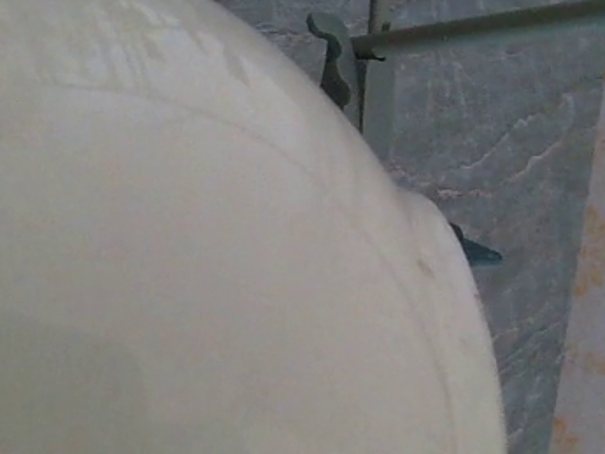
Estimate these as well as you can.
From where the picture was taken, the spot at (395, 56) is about 11.0 inches away.
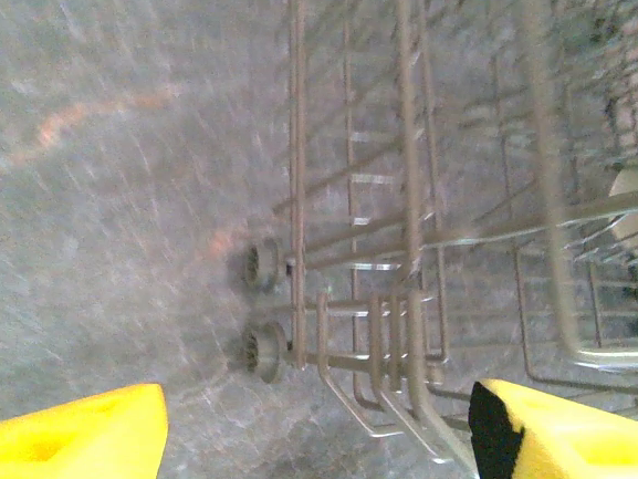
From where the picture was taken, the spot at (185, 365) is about 9.9 inches away.
